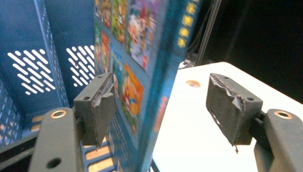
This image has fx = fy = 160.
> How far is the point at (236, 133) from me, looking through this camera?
7.8 centimeters
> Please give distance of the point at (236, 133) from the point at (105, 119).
7.1 centimeters
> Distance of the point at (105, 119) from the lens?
8.9 centimeters
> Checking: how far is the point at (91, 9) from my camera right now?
25.7 centimeters
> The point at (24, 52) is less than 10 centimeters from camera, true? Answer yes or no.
no
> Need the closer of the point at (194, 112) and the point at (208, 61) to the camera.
the point at (194, 112)
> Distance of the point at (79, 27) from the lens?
26.6 centimeters
